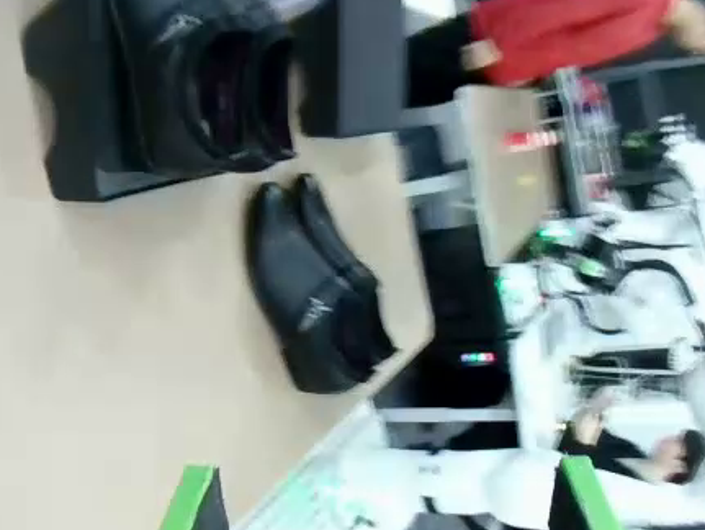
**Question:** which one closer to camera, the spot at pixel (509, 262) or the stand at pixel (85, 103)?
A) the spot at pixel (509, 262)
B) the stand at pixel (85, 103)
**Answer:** B

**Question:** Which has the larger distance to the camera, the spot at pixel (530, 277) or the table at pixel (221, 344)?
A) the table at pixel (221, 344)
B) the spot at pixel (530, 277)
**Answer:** B

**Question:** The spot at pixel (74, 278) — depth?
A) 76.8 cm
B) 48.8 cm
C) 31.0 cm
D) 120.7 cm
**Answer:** B

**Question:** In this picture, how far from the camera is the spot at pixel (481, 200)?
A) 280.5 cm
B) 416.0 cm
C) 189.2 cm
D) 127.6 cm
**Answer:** C

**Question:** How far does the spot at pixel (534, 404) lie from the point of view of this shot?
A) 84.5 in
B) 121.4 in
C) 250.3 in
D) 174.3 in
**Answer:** A

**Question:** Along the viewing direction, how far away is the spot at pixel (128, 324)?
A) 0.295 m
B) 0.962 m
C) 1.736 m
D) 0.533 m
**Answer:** D

